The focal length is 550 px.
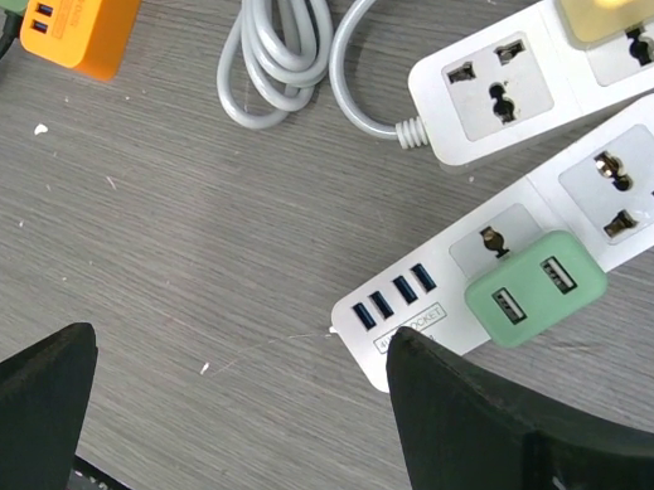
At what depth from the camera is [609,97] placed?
0.23 meters

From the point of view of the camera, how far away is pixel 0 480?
3.36 inches

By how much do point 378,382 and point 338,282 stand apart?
58mm

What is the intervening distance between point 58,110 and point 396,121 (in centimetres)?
20.7

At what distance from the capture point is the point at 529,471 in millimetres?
78

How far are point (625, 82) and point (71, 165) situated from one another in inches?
11.28

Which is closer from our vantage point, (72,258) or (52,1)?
(52,1)

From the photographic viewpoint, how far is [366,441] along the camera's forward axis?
282 mm

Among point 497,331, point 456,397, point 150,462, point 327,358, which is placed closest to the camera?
point 456,397

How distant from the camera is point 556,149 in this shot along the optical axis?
258 mm

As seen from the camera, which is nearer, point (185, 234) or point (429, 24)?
point (429, 24)

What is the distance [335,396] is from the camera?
28.5 centimetres

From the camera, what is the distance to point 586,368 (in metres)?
0.26

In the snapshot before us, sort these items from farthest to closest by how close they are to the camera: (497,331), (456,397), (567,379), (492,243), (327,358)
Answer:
(327,358), (567,379), (492,243), (497,331), (456,397)

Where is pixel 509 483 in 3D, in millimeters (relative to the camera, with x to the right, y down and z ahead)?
(27, 35, 83)

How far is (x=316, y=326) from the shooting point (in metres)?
0.29

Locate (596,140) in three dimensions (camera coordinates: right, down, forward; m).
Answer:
(0.102, -0.040, 0.227)

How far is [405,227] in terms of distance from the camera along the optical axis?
274 millimetres

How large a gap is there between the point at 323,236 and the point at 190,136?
9.4 centimetres

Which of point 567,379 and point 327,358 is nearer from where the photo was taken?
point 567,379

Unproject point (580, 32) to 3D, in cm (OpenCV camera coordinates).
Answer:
(8.8, -7.5, 21.0)

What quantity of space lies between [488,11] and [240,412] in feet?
0.77

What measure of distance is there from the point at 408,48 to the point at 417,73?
3.7 centimetres
